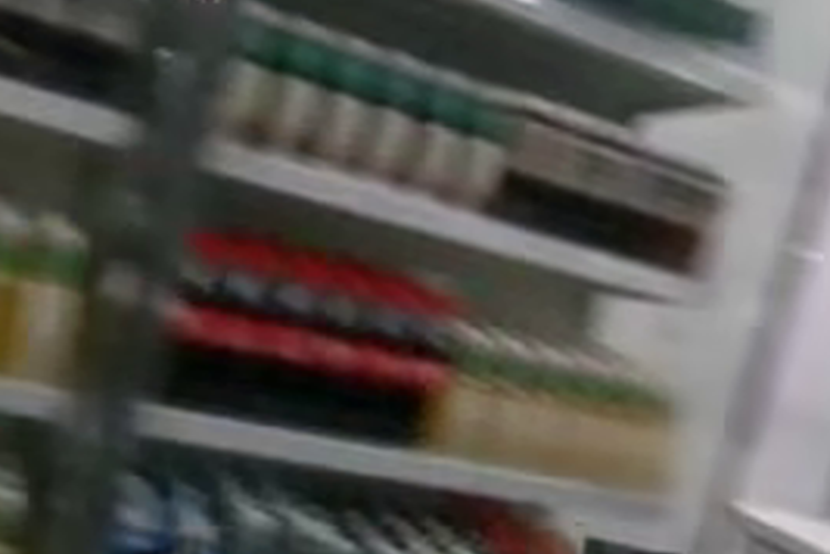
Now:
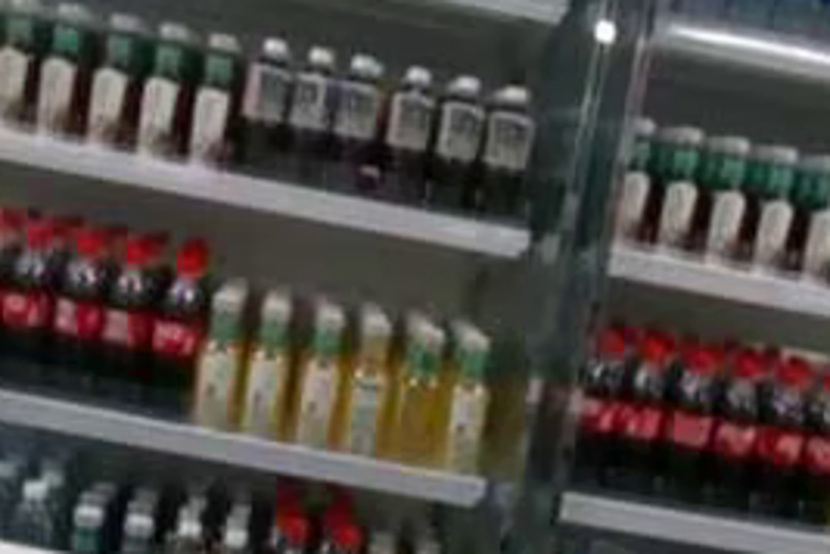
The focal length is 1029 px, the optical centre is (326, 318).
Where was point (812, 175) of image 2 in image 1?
[432, 89]
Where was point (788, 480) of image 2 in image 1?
[386, 399]
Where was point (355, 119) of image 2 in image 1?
out of view
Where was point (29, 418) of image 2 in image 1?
out of view
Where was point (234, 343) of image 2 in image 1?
out of view
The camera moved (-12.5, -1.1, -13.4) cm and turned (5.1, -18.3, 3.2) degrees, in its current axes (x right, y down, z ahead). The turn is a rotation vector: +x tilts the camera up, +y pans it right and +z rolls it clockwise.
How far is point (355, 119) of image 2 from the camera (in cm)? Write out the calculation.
In image 1: out of view, so can't triangulate
Depth by eye: about 148.9 cm
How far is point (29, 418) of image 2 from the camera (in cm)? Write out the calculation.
In image 1: out of view, so can't triangulate
Depth by eye: about 143.0 cm
